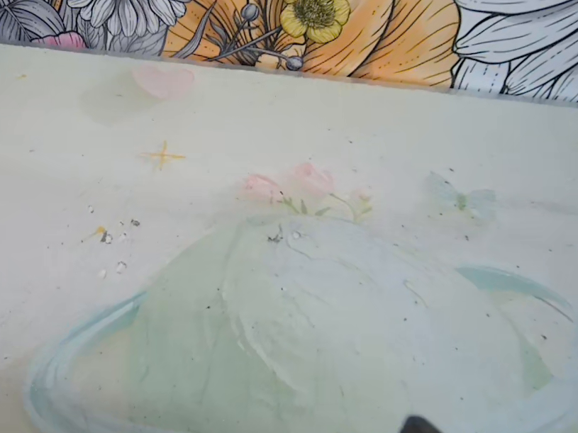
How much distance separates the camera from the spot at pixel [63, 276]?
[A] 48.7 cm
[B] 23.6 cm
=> B
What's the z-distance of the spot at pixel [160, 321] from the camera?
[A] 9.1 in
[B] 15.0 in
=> A
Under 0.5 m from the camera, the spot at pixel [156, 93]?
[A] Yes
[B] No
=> A
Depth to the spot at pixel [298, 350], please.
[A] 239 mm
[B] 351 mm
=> A
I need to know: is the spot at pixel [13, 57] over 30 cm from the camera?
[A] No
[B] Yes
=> B
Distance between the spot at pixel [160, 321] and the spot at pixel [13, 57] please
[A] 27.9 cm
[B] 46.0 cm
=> A
